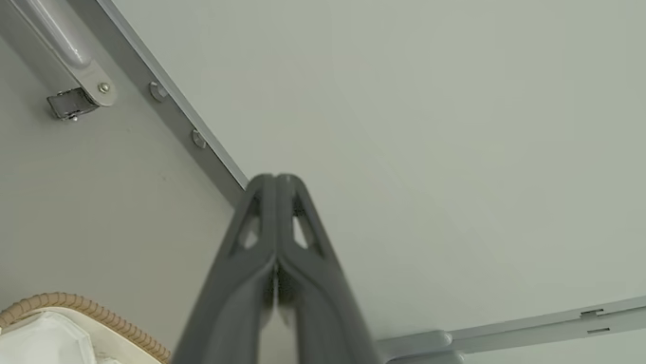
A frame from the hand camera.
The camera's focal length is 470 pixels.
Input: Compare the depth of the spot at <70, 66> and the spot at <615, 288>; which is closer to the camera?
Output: The spot at <70, 66>.
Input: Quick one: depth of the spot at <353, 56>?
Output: Roughly 24.3 in.
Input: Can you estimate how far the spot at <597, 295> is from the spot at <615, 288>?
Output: Roughly 1.1 in.
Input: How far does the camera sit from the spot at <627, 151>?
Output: Roughly 25.4 in.
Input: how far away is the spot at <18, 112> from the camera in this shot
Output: Roughly 20.7 in.
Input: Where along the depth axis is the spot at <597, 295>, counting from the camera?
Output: Roughly 32.0 in.
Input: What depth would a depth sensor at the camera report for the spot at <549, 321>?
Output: Roughly 34.2 in.
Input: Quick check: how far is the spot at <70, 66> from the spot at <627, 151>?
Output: Roughly 28.3 in.
